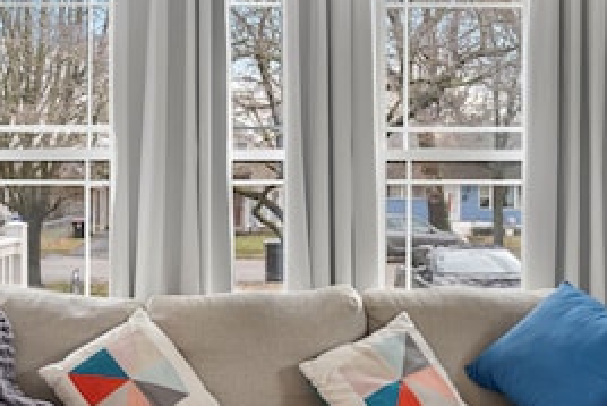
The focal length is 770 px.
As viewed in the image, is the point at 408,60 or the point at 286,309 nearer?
the point at 286,309

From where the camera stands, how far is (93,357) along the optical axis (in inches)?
86.1

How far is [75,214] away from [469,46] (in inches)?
63.0

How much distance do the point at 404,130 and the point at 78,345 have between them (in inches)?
56.1

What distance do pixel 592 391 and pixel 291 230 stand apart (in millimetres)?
1067

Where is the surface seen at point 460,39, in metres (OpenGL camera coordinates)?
(0.57, 0.60, -2.97)

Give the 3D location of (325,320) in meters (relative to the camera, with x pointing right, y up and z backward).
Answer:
(0.06, -0.37, -2.40)

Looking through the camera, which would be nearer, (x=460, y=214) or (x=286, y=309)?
(x=286, y=309)

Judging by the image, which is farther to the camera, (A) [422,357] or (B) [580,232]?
(B) [580,232]

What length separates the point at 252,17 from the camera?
9.38 ft

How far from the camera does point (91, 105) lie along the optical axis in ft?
9.23

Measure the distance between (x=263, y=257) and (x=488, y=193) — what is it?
87 centimetres

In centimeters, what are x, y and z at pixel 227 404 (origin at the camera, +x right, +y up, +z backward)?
(-23, -61, -230)

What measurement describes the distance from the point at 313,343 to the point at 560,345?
0.70 m

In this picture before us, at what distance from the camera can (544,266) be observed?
110 inches

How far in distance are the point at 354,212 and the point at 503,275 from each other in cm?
65

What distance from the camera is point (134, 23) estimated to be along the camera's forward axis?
2.72 meters

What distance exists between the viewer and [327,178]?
107 inches

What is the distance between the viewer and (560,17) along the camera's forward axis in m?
2.84

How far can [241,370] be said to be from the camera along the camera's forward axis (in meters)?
2.33

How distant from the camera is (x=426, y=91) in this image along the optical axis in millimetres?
2952
